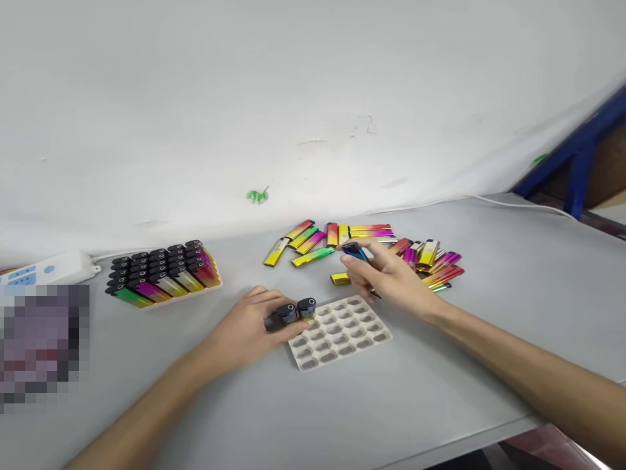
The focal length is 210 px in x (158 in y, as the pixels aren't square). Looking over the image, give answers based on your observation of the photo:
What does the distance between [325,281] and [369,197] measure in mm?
253

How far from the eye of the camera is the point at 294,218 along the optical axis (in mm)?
432

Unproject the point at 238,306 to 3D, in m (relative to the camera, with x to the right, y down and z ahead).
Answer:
(-0.089, 0.112, 0.241)

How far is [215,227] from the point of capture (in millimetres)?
412

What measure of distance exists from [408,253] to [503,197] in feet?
1.39

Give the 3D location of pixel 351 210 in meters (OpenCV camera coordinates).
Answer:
(0.079, -0.069, 0.457)

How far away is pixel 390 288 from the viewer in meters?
0.23

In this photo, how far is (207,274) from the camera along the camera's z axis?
276 millimetres

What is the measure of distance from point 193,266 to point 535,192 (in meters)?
0.81

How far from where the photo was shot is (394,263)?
0.25 metres

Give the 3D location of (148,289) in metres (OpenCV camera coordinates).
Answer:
(-0.207, 0.090, 0.243)

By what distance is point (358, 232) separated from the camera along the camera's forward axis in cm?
42.0

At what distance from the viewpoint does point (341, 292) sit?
0.32 m

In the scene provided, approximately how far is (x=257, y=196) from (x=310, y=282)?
0.21 metres

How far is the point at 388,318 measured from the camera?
11.38 inches

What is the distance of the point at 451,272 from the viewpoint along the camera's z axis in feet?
1.10
